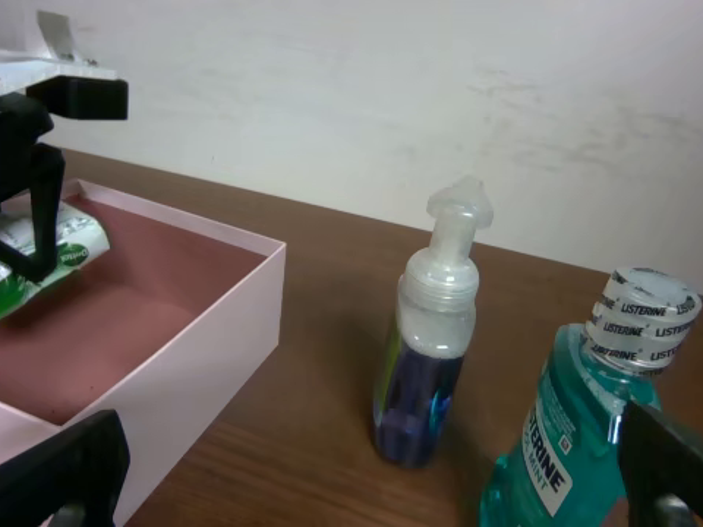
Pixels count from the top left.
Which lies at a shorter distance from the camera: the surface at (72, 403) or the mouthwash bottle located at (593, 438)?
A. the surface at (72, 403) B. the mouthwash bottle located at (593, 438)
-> B
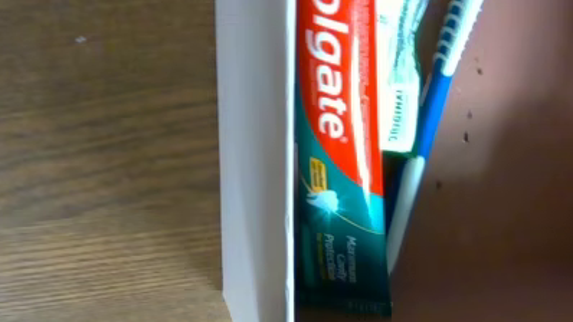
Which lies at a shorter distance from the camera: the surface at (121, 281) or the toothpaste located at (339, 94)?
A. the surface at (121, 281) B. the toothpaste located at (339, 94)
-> B
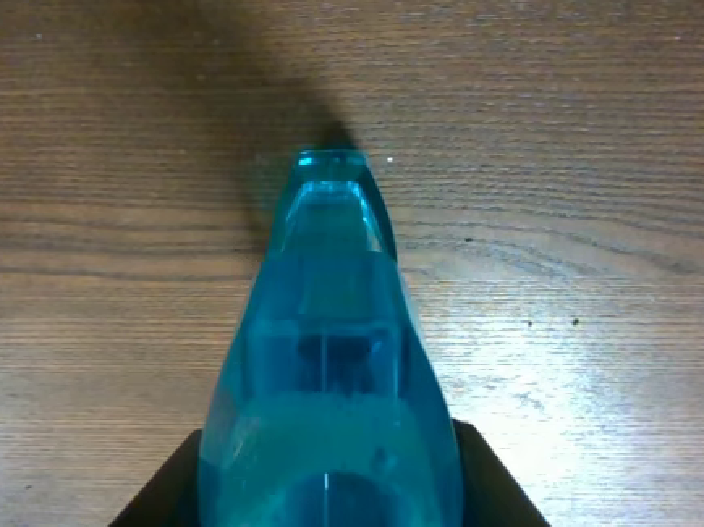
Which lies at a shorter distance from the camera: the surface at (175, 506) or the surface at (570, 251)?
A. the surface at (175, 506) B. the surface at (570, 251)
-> A
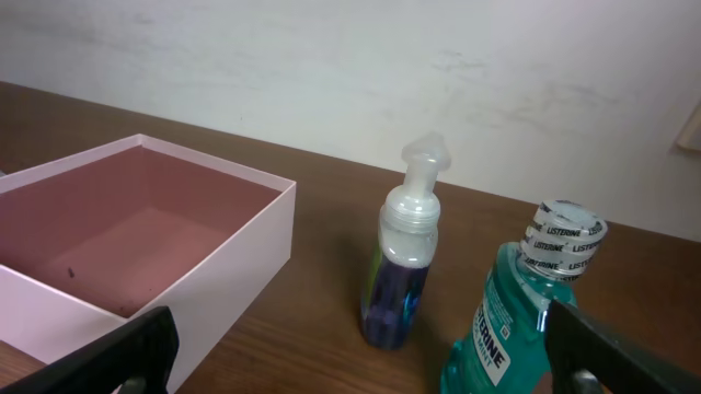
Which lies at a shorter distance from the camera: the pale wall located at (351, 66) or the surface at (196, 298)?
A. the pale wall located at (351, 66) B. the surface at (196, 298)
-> B
